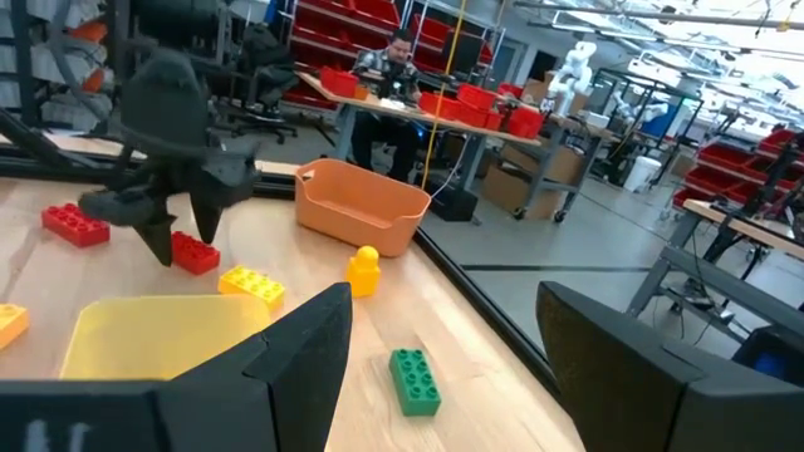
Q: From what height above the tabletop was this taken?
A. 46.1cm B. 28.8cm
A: B.
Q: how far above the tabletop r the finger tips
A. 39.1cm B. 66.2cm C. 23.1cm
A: C.
